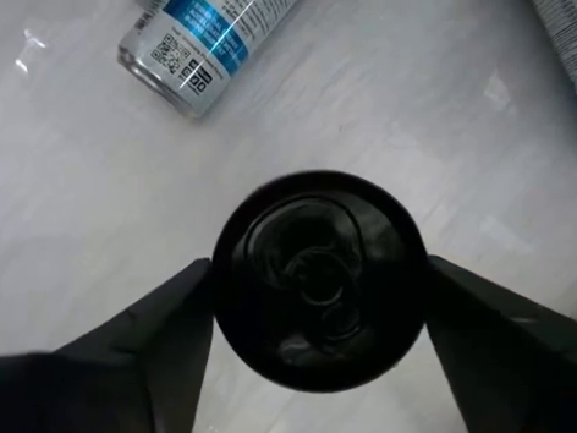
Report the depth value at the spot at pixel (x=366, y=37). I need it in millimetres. 251 millimeters
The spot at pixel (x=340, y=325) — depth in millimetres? 95 millimeters
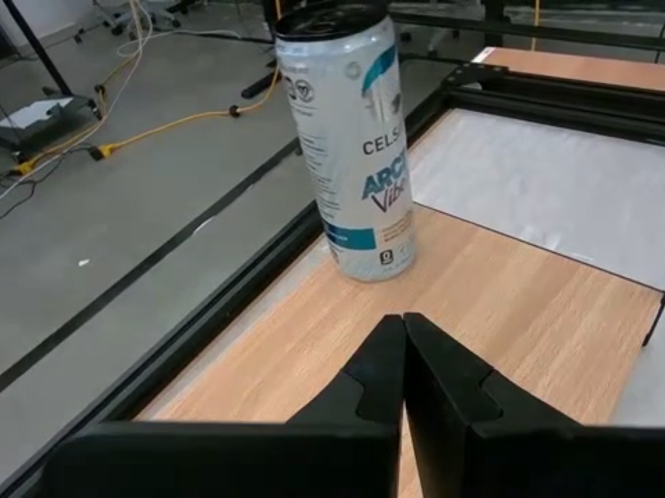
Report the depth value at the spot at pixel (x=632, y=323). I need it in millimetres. 235 millimeters
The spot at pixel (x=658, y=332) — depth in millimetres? 274 millimeters
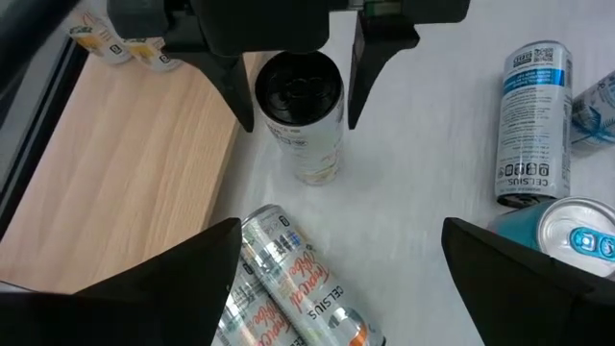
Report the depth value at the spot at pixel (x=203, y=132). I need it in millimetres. 316 millimeters
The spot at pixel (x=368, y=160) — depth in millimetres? 339 millimeters
